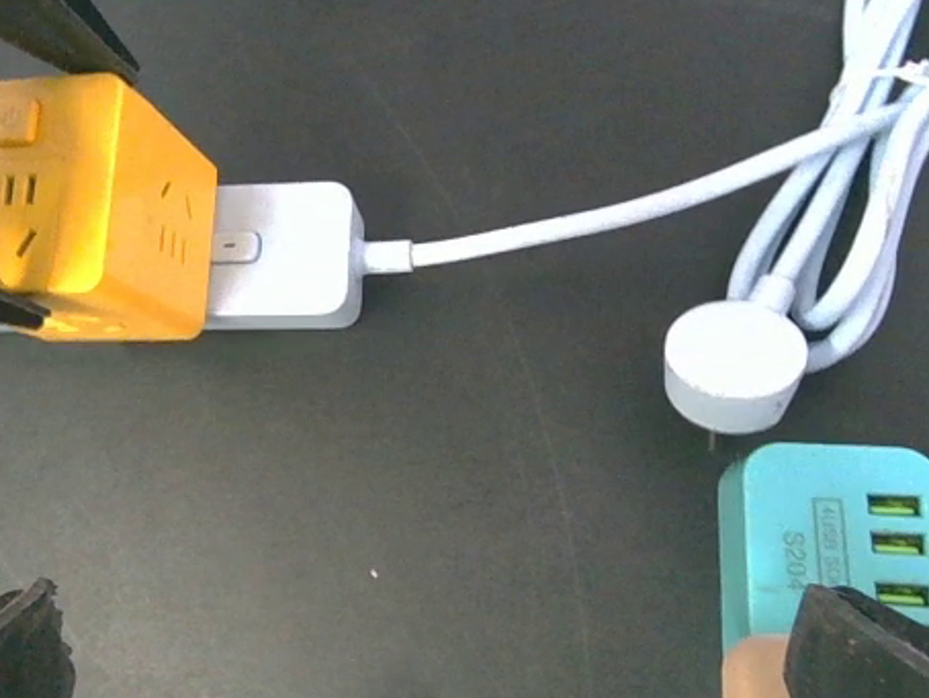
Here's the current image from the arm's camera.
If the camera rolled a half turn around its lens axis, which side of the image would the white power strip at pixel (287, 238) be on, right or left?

Right.

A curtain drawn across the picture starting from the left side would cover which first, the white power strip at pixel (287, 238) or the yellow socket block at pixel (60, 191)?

The yellow socket block.

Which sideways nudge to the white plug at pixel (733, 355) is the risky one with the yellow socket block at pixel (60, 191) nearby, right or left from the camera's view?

Left.

